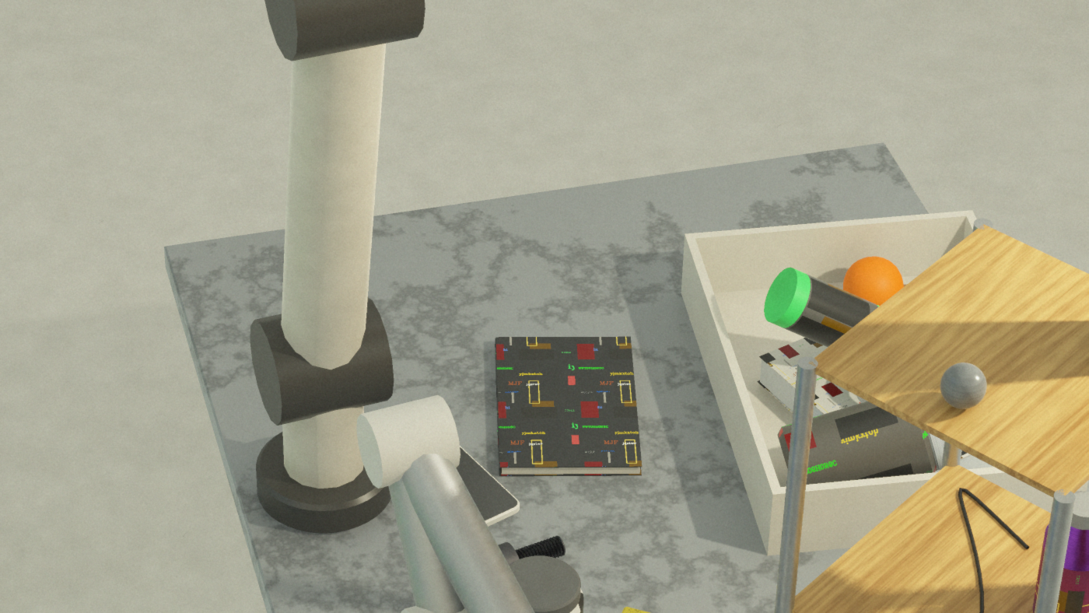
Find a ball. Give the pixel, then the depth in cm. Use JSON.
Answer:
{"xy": [963, 385], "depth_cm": 218.2}

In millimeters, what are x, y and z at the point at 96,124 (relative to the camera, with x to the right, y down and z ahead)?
(-691, -280, 4707)

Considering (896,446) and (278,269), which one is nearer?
(896,446)

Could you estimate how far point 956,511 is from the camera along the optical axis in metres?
2.48

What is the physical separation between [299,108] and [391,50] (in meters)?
2.40

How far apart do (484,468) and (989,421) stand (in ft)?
2.59

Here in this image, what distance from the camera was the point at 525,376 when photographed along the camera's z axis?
2989 millimetres

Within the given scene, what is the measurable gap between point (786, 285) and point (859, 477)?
21.2cm

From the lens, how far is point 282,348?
106.90 inches

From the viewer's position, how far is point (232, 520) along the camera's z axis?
4.00 m

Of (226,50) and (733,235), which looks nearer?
(733,235)

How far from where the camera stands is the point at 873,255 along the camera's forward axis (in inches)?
122.79

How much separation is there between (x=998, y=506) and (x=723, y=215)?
2.629 ft

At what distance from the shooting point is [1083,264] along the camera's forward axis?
14.692 feet

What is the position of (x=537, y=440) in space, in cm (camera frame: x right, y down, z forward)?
(-0.7, 12.8, 291.2)

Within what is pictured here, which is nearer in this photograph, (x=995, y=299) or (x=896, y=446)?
(x=995, y=299)

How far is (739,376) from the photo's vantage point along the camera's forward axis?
2894 millimetres

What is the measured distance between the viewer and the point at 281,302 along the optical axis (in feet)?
10.14
